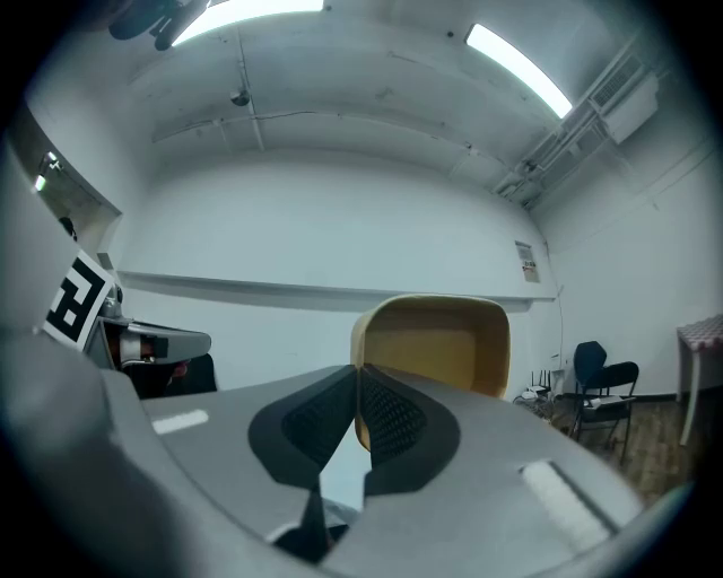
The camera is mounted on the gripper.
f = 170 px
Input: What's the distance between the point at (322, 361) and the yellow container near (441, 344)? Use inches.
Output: 50.2 inches
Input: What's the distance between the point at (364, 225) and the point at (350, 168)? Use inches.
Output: 30.1 inches
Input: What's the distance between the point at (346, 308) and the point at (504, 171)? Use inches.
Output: 105.9 inches
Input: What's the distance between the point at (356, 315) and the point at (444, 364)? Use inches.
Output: 49.9 inches
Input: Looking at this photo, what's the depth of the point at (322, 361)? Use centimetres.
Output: 123.6 centimetres
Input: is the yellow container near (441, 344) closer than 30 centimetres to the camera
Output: yes
